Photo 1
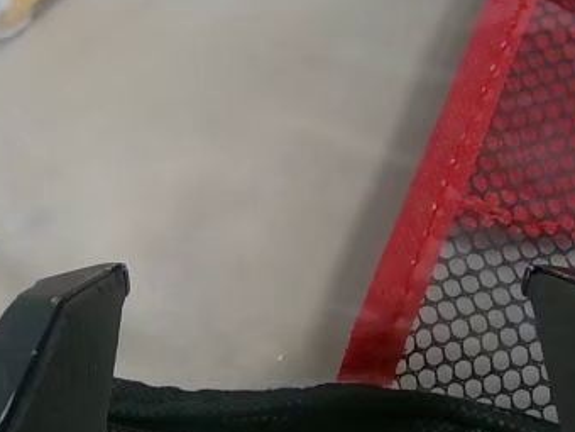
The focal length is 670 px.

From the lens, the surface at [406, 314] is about 0.135 metres away.
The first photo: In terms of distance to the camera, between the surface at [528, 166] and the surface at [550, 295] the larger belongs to the surface at [528, 166].
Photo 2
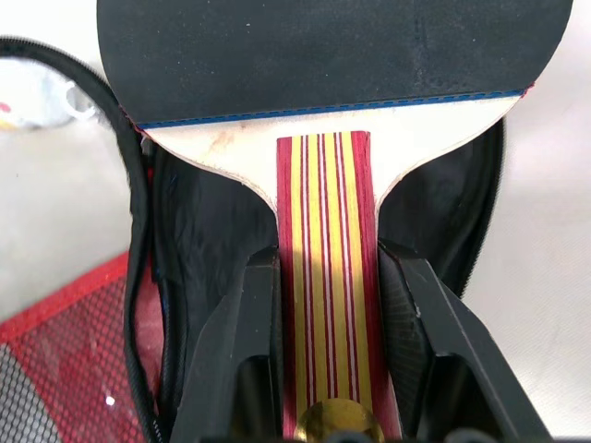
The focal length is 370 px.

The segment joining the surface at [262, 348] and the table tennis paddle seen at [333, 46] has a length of 0.089 metres.
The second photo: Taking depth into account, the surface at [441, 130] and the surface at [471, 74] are 0.018 metres apart.
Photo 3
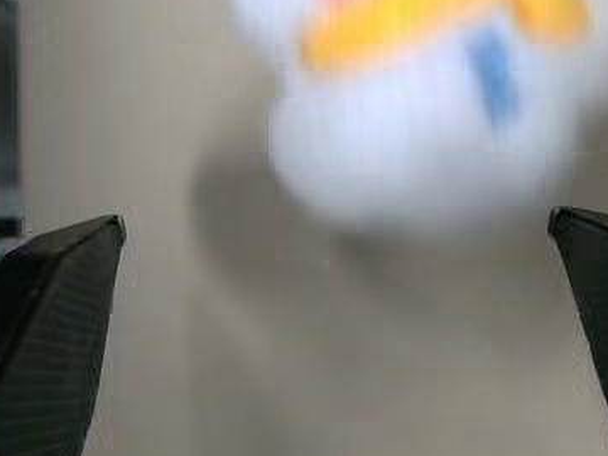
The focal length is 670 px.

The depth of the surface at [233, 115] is 0.131 metres.
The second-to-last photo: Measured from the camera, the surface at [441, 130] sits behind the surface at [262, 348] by 0.044 metres.
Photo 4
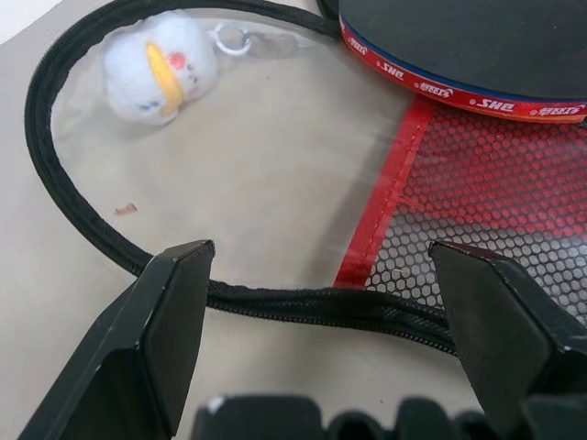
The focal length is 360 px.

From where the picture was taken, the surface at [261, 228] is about 0.163 metres away.
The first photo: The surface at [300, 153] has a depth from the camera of 0.167 metres.
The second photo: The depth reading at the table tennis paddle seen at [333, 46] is 0.107 metres.
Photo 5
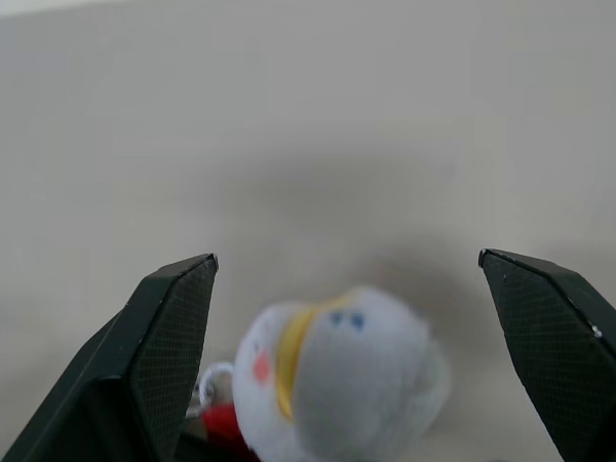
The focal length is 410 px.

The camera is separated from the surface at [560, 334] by 0.073 metres.
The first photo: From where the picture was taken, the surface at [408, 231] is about 0.143 metres away.
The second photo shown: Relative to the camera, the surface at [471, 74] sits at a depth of 0.103 metres.
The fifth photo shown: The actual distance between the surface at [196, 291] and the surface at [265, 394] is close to 0.051 metres.
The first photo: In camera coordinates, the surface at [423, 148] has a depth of 0.162 metres.
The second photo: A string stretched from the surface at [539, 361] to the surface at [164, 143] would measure 0.166 metres.
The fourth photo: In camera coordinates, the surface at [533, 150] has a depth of 0.146 metres.
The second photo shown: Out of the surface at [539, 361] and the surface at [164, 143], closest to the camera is the surface at [164, 143].
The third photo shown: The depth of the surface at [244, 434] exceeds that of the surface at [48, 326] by 0.064 metres.
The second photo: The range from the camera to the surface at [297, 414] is 0.077 metres.
